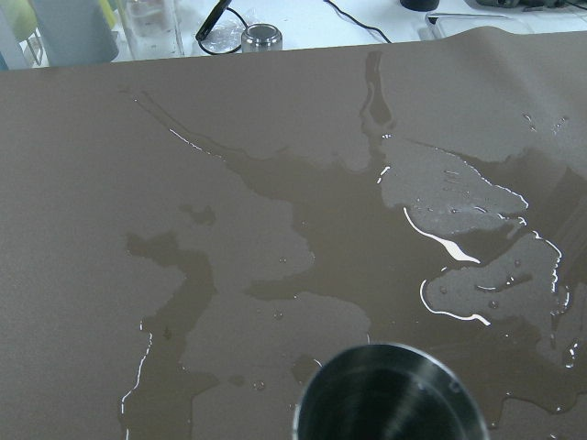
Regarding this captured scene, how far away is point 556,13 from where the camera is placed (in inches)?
30.17

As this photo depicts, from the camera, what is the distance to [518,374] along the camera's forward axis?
231mm

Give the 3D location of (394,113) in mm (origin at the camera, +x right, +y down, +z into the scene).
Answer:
(90, -98, 381)

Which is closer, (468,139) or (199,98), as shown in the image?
(468,139)

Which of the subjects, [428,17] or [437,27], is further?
[428,17]

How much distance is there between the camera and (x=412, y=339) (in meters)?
0.243

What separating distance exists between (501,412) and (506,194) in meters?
0.164

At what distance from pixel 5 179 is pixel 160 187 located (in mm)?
117

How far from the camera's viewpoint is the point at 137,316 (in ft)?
0.816

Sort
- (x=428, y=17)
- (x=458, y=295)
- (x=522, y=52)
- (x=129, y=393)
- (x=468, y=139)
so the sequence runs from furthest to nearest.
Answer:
(x=428, y=17), (x=522, y=52), (x=468, y=139), (x=458, y=295), (x=129, y=393)

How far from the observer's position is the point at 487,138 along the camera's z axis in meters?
0.360

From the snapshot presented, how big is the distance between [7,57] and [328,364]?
0.490m

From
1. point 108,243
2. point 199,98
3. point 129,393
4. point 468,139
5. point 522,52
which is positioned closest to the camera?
point 129,393

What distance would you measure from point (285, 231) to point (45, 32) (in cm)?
35.1

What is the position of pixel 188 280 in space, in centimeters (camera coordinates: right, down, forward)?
(-6.6, 3.6, 26.5)

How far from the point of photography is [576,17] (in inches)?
29.82

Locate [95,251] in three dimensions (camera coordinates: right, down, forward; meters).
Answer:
(-0.129, 0.019, 0.278)

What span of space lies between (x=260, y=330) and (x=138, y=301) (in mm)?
76

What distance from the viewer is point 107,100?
1.263 ft

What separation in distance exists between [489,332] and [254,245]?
0.152m

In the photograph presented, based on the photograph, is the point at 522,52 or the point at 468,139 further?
the point at 522,52

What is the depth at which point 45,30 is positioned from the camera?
43.4cm

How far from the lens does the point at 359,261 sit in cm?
27.7
